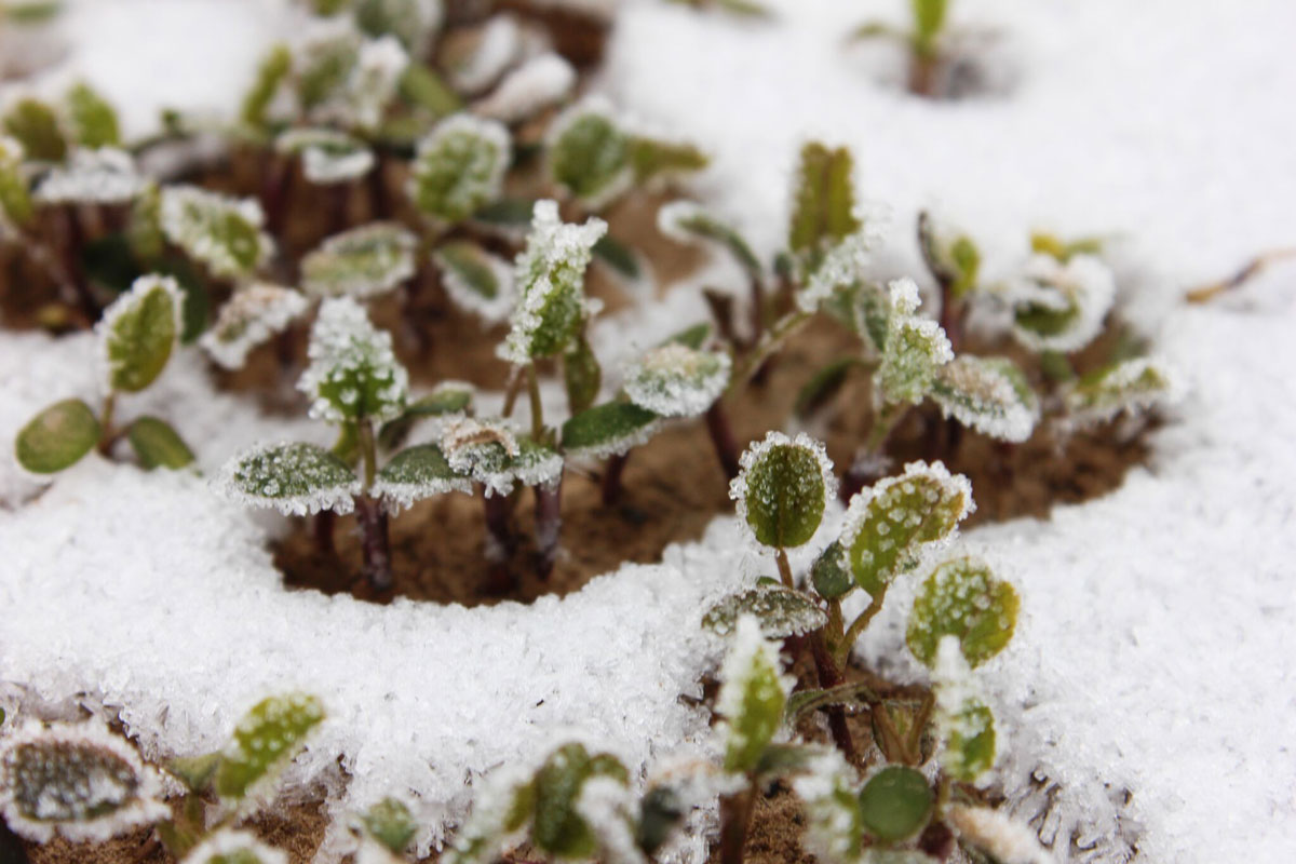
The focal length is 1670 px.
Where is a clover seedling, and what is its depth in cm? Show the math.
Location: (123, 372)
Endpoints: (51, 473), (175, 284)
Span in the image = √((175 − 51)² + (473 − 284)²) = 226 px
Real span ≈ 1.9 cm
Depth = focal length × real span ÷ span in the image = 1670 × 1.9 ÷ 226 = 14.0 cm
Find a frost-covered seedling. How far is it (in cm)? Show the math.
Location: (358, 410)
Endpoints: (350, 299), (370, 584)
Span in the image = √((370 − 350)² + (584 − 299)²) = 286 px
Real span ≈ 2.2 cm
Depth = focal length × real span ÷ span in the image = 1670 × 2.2 ÷ 286 = 12.8 cm
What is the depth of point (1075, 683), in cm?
12.5
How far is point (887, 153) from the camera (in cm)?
17.3
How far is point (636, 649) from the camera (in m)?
0.126
